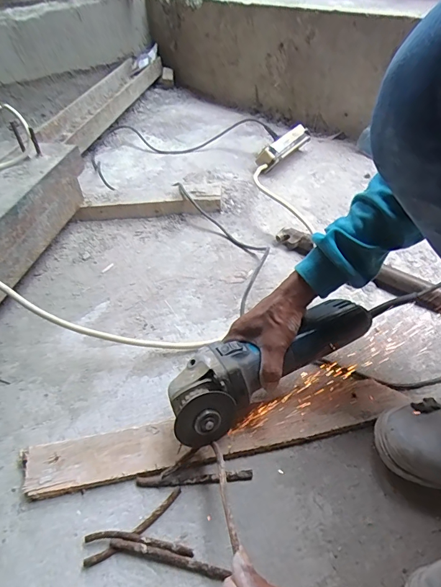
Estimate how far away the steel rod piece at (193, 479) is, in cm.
46.3
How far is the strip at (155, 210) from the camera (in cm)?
86.8
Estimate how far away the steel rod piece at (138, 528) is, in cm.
43.1
